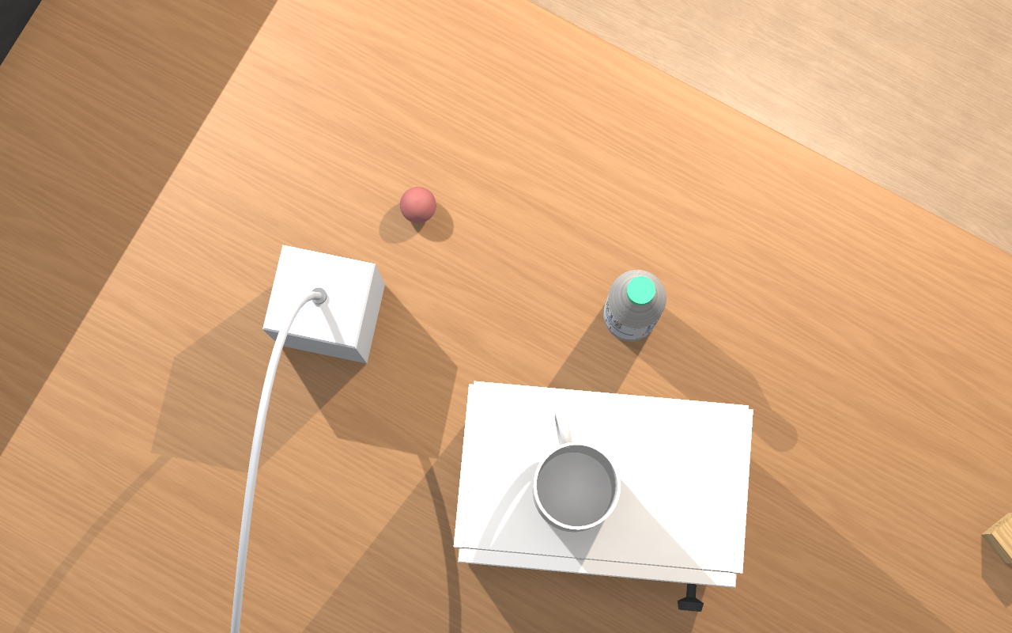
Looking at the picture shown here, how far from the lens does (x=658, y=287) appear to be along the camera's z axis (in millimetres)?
1660

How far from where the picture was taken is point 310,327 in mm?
1659

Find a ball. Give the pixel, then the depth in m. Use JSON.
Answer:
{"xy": [417, 205], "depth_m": 1.765}

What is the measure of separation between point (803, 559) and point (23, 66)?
109.4 centimetres

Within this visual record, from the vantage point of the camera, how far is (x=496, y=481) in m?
1.505

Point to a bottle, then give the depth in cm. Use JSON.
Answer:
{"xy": [634, 305], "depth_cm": 164.2}

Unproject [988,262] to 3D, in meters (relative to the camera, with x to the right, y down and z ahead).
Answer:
(0.568, -0.064, 1.791)

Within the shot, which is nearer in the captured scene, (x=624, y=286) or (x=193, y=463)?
(x=624, y=286)

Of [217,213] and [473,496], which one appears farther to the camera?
[217,213]

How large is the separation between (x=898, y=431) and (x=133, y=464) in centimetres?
88.6

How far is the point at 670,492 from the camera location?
150.2cm

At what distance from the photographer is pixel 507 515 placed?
149.9 cm

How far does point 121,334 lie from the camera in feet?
5.859

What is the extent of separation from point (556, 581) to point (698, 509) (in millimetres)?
292

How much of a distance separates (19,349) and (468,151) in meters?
0.577

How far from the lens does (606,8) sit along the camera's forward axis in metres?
2.550

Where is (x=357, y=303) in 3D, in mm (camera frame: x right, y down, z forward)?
(-162, -14, 1663)

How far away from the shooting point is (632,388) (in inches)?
69.69

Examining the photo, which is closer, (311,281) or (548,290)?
(311,281)
